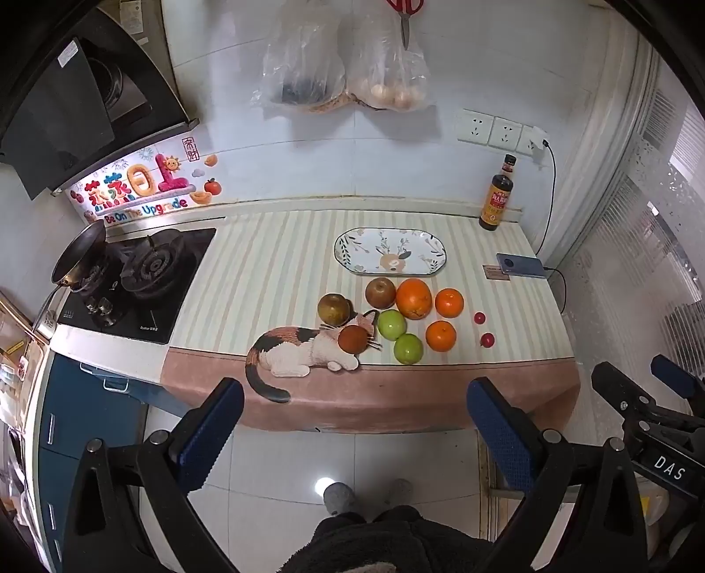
is the brown-green fruit at pixel (334, 307) more than 2.7 cm across
Yes or no? Answer: yes
Horizontally in the photo, is the path from the brown-green fruit at pixel (334, 307) to the phone to the right or to the left? Answer: right
which way does the smaller orange at pixel (441, 337) need to move to get to the brown-green fruit at pixel (334, 307)? left or right? Answer: left
